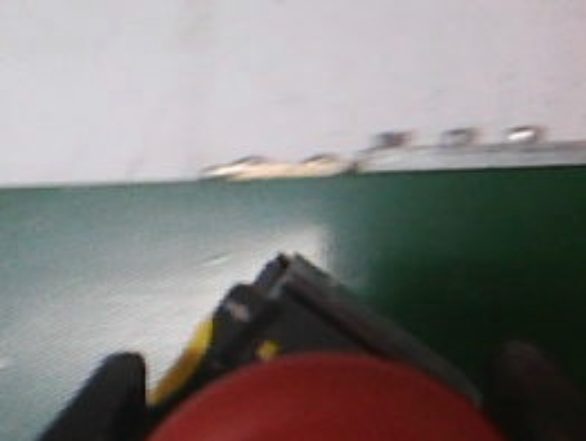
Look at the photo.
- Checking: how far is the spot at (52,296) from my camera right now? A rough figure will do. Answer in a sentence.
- The camera sees the spot at (52,296) at a depth of 232 mm.
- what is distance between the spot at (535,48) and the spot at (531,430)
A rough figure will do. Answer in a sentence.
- The direct distance between the spot at (535,48) and the spot at (531,430) works out to 215 mm.
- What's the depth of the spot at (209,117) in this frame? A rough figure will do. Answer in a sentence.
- From where the picture was taken, the spot at (209,117) is about 303 mm away.
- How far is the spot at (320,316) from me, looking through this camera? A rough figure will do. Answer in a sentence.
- The estimated depth of the spot at (320,316) from the camera is 121 mm.
